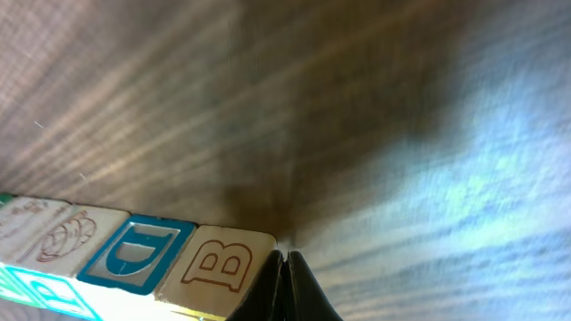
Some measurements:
(1) The point at 90,232 — depth (inches)? Leave out the unit.
Solution: 4
(2) Compute the depth of the point at 103,83 in camera coordinates. [inches] Leave out the unit.
Solution: 3
(3) please estimate depth for the point at 104,257
[inches] Leave out the unit.
Solution: 4
(4) Checking: how far is the point at 341,123 from the point at 90,232 (inches)? Leave out the unit.
Solution: 4
(5) From the camera's viewpoint, is the point at 51,108 closer in than the point at 515,194?
Solution: No
(6) distance camera the point at 201,89
[inches] Leave out the unit.
Solution: 3
(7) What depth does the camera see the point at 341,123 at (inches)? Leave out the unit.
Solution: 3
